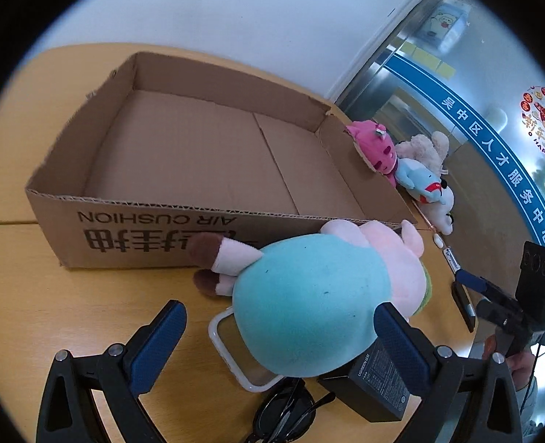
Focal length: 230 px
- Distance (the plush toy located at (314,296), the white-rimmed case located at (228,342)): 9.3 centimeters
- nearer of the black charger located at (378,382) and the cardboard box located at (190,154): the black charger
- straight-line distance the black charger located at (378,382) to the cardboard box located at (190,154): 32.3 centimeters
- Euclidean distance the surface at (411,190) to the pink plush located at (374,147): 17.3 centimeters
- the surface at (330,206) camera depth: 34.1 centimeters
